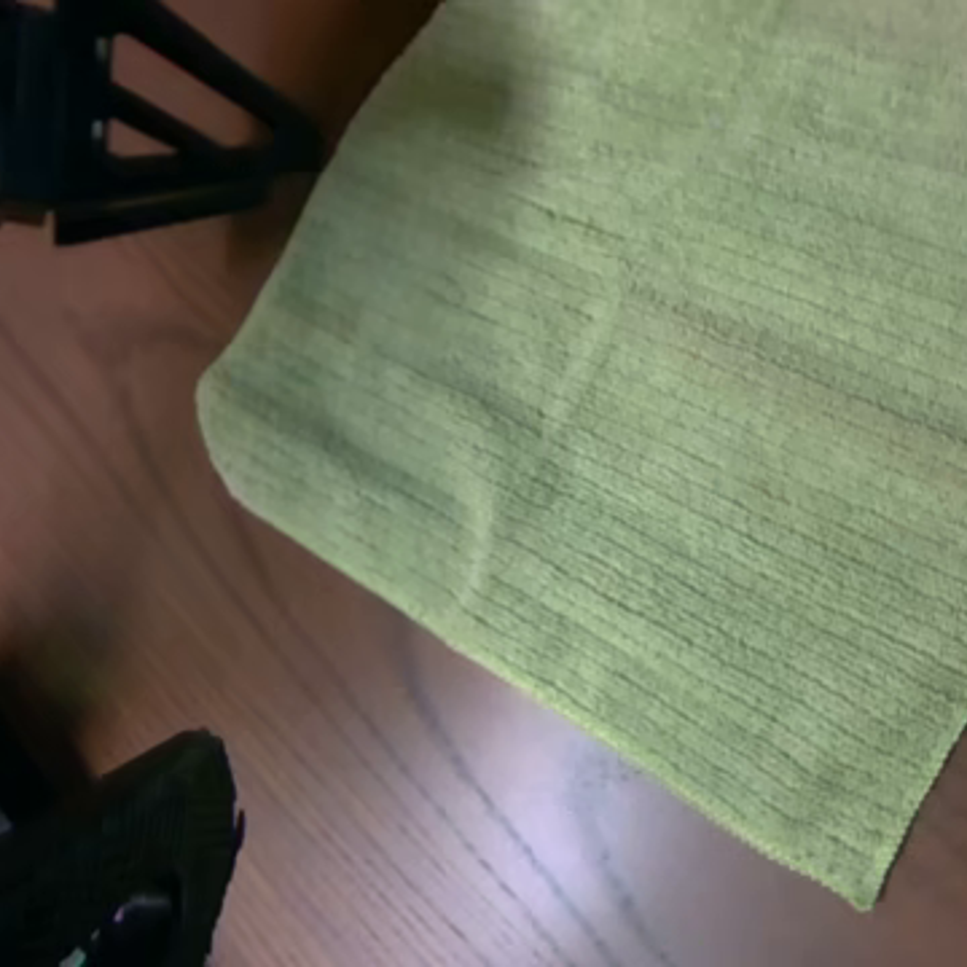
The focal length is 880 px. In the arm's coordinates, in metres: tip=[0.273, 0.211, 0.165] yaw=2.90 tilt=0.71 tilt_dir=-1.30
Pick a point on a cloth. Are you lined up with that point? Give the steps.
Cloth: pixel (680, 377)
Spot straight below the gripper: (844, 697)
Gap right in the picture ≈ -0.048 m
Gap up in the picture ≈ 0.102 m
Picture right, in the arm's axes = (cos(yaw), sin(yaw)) = (cos(2.90), sin(2.90)) = (-0.971, 0.239)
Picture up, in the arm's axes = (-sin(yaw), cos(yaw)) = (-0.239, -0.971)
Move = gap right × picture right + gap up × picture up = -0.048 × (-0.971, 0.239) + 0.102 × (-0.239, -0.971) = (0.022, -0.111) m
Goal = tip + move = (0.273, 0.211) + (0.022, -0.111) = (0.295, 0.100) m
Length of the move = √(0.022² + (-0.111)²) = 0.113 m
Lined up (within 0.02 m)? 0.113 ≥ 0.02, so no
